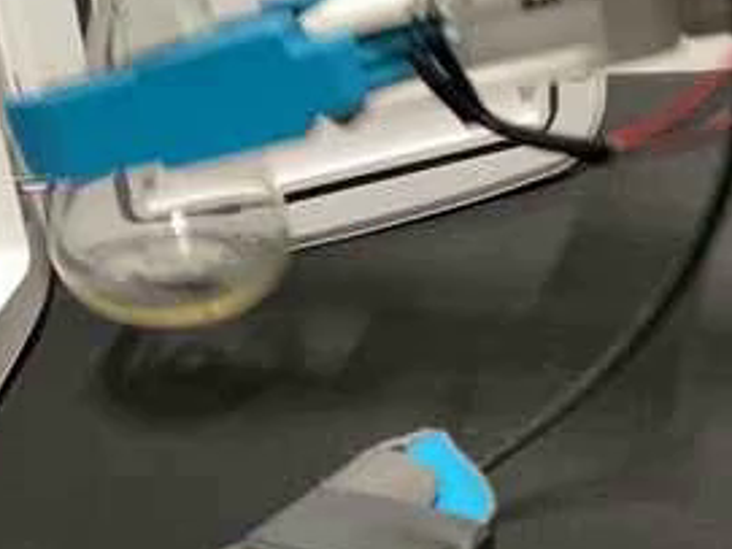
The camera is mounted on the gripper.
Please identify which of point (447, 166) and point (71, 39) is nearest the camera.
point (71, 39)
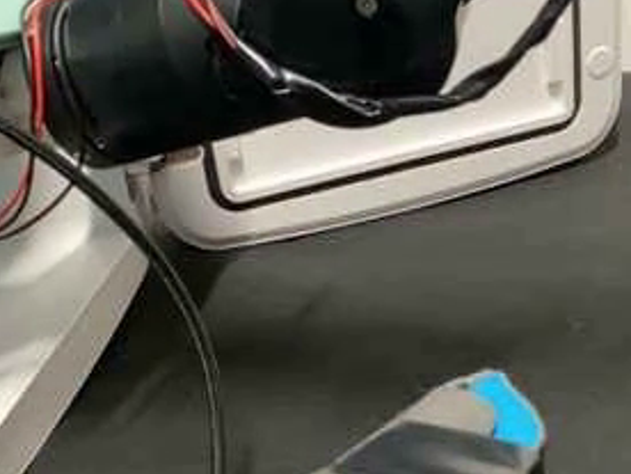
Please identify which of point (458, 307) and point (613, 204) is nearest the camera.
point (458, 307)
